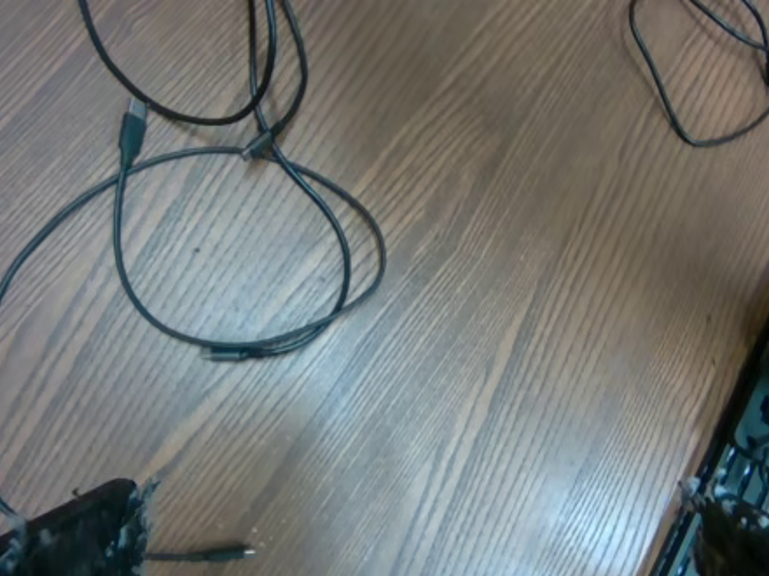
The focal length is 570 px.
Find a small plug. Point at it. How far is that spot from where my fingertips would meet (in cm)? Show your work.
Where the fingertips would meet: pixel (423, 516), depth: about 9.5 cm
Small plug: pixel (133, 128), depth: about 40.5 cm
Forward = object depth - fingertip depth = 40.5 - 9.5 = 31.0 cm
Right of the fingertips: about -21.1 cm
Down from the fingertips: about -16.8 cm
Total distance = sqrt(forward^2 + right^2 + down^2) = sqrt(31.0^2 + (-21.1)^2 + (-16.8)^2) = 41.1 cm
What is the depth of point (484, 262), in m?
0.460
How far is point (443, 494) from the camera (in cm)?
42.5
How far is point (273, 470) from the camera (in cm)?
39.8
